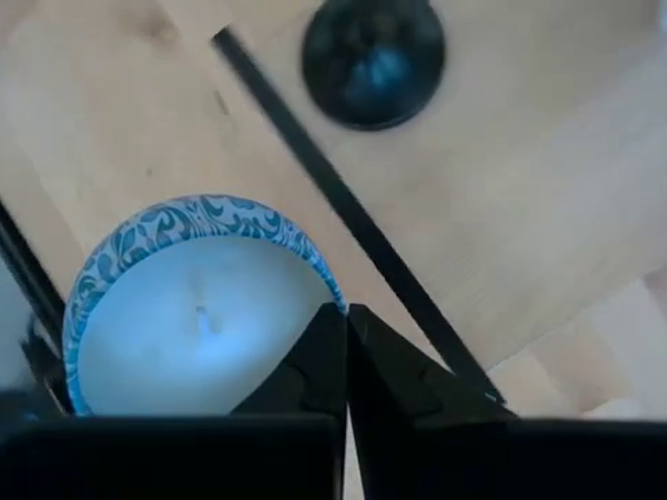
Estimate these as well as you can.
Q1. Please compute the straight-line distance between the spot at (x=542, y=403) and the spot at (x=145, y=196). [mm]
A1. 370

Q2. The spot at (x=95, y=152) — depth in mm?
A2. 392

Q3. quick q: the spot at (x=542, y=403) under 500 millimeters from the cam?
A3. yes

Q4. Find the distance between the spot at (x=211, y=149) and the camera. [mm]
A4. 379

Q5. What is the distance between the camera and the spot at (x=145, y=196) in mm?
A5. 389

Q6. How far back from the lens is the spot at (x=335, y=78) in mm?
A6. 205

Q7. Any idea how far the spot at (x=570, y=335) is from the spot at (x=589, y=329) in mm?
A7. 14

